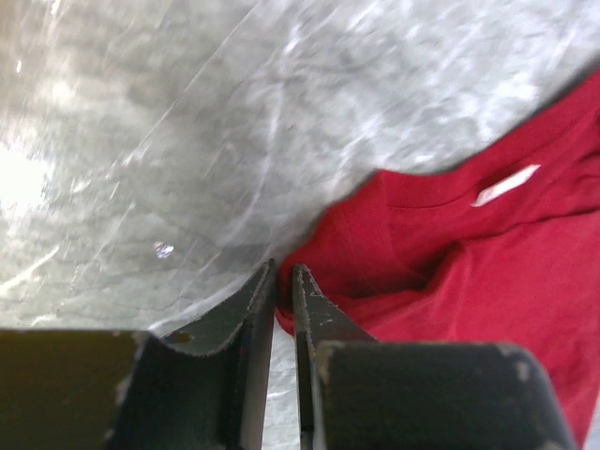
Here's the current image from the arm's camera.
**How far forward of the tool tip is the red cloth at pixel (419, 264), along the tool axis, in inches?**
1.0 inches.

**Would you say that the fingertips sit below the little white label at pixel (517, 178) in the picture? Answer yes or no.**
Yes.

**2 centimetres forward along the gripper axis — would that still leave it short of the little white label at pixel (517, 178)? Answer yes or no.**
Yes.

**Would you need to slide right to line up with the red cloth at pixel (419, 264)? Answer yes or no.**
Yes.

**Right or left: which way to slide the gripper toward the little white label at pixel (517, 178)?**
Right.

